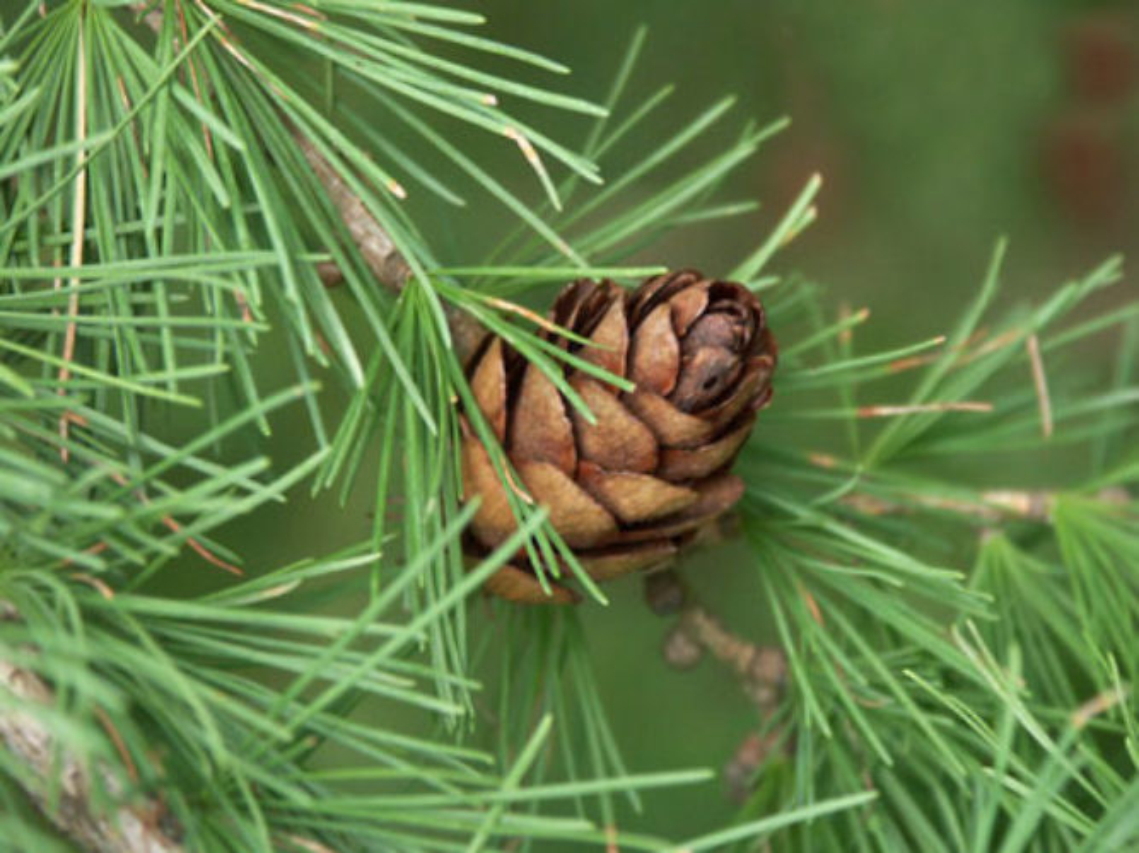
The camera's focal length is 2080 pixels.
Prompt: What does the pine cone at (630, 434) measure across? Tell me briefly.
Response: Roughly 2.1 centimetres.

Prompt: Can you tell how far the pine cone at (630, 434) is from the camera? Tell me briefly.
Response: Roughly 15.2 centimetres from the viewpoint.

